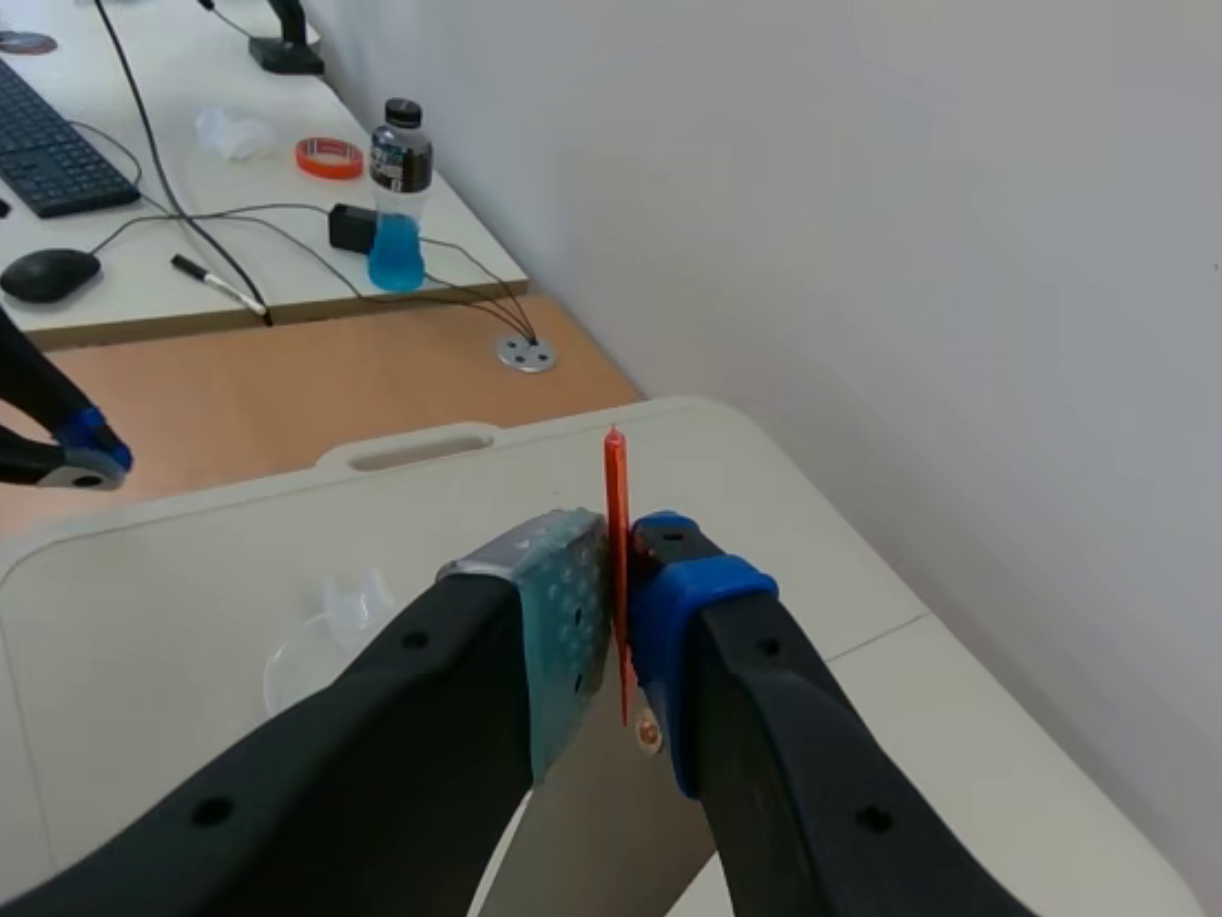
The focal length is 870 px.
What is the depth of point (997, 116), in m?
0.632
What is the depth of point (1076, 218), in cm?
60.8
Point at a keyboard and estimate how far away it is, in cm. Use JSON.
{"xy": [56, 171], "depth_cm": 104.0}
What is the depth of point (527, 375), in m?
1.050
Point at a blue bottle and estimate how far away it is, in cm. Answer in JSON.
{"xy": [401, 160], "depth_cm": 97.0}
